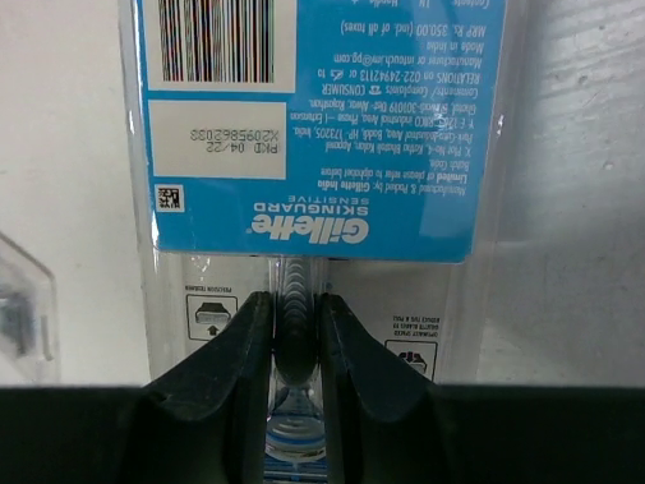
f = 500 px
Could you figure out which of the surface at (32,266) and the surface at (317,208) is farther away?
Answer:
The surface at (32,266).
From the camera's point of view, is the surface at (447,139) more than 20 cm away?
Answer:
No.
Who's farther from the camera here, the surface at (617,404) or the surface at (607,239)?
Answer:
The surface at (607,239).
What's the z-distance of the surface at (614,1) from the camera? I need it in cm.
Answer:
11.6 cm.
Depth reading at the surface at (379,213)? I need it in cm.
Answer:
12.5 cm.
